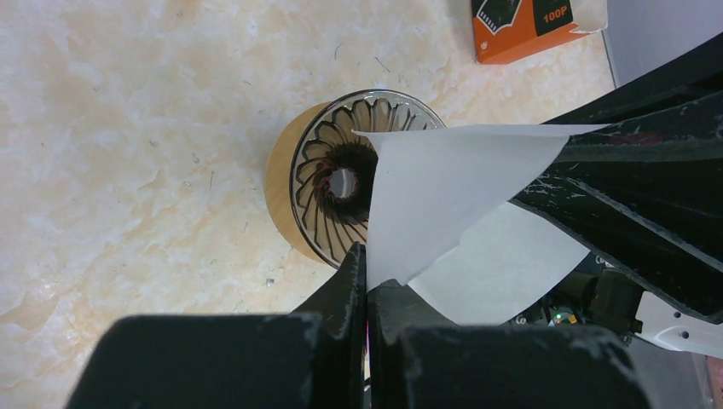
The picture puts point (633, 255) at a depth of 4.4 inches.
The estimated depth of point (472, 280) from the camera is 5.7 inches.
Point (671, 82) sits 3.4 inches from the camera.
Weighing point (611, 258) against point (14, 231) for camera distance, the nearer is point (611, 258).
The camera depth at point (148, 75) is 13.2 inches.
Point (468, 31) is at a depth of 18.3 inches.
